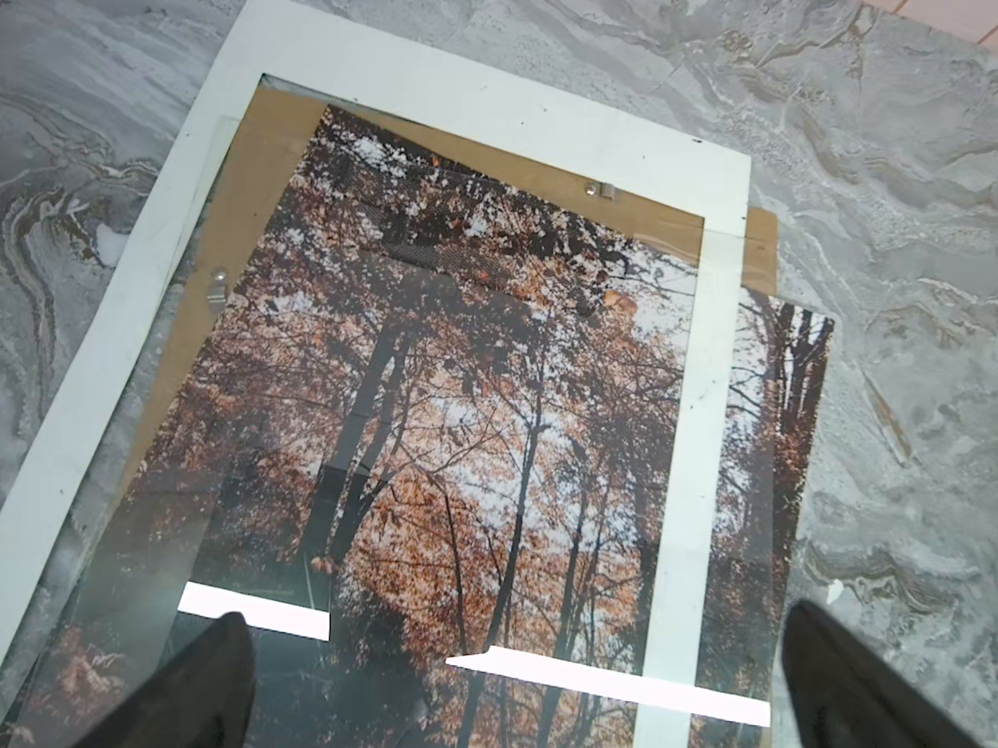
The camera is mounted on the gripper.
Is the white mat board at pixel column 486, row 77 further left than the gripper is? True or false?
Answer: True.
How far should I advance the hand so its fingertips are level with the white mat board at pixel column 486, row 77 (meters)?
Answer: 0.277
